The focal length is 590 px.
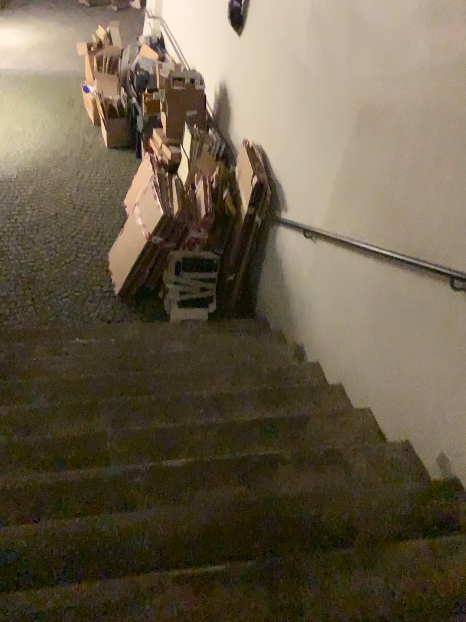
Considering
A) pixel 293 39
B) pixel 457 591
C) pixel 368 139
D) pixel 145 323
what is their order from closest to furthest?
pixel 457 591, pixel 368 139, pixel 293 39, pixel 145 323

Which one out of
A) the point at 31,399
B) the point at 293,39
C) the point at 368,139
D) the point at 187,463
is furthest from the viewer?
the point at 293,39

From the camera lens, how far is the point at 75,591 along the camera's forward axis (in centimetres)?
175

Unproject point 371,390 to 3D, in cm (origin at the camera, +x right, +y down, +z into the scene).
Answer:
(71, 41, 304)

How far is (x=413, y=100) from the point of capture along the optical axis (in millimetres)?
2539

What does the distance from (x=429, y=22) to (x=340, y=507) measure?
1.96 metres

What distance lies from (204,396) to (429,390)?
4.26ft

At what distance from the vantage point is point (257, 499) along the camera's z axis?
2.31 m

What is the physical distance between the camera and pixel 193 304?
185 inches

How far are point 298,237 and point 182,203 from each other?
4.12 feet

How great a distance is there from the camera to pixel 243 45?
4.69 m

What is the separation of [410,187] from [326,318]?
114 centimetres

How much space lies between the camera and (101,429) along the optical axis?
288 centimetres

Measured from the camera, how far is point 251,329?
4.61 metres

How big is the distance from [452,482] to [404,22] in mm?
1952

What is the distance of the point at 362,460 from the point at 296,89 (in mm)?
2342

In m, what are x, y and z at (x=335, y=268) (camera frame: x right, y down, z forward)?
(0.59, -0.25, 3.40)

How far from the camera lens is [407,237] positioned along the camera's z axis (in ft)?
8.72

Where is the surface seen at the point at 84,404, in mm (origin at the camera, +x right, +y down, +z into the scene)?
(-784, 494, 3144)

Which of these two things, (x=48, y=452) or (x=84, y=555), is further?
(x=48, y=452)

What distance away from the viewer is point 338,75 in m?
3.18

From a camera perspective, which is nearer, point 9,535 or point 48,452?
point 9,535

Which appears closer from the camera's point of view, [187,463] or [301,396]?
[187,463]
